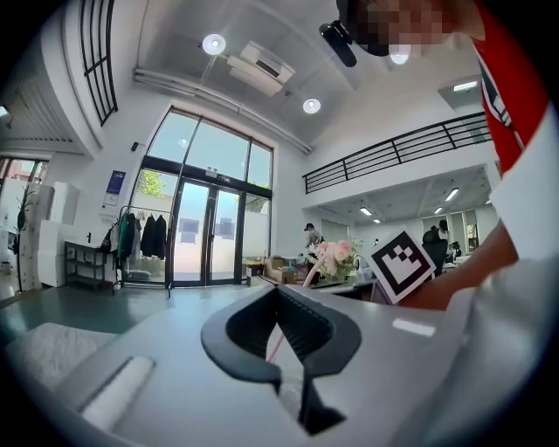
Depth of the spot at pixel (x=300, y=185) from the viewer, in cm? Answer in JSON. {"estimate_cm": 465.2}
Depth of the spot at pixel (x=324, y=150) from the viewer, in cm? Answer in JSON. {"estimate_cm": 422.7}
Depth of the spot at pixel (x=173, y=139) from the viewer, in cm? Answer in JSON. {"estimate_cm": 234.4}
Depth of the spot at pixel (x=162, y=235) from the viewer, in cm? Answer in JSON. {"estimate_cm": 179.9}
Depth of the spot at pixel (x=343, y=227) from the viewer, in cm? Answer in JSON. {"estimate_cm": 697.0}
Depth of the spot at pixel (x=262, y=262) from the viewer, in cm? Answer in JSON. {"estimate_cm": 347.1}
